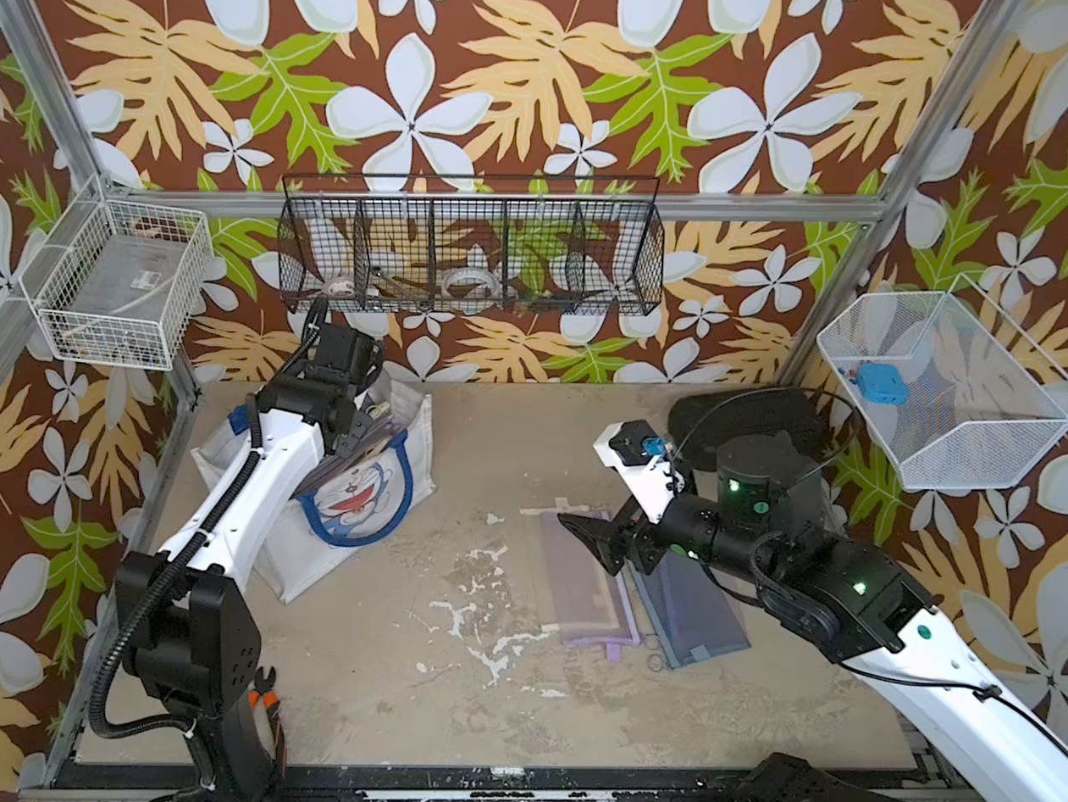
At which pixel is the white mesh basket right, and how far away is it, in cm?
(977, 407), 80.3 cm
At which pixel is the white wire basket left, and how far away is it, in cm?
(107, 281), 87.6 cm
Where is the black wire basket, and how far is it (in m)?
(363, 242), 0.985 m
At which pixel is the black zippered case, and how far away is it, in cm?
(795, 418), 110.4 cm
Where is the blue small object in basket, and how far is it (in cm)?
(883, 381), 87.6 cm
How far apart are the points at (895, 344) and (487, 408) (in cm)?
67.8
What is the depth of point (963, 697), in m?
0.416
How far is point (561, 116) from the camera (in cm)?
87.0
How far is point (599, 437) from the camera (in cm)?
56.3
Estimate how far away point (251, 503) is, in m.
0.525
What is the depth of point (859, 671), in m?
0.454
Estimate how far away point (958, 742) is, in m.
0.422
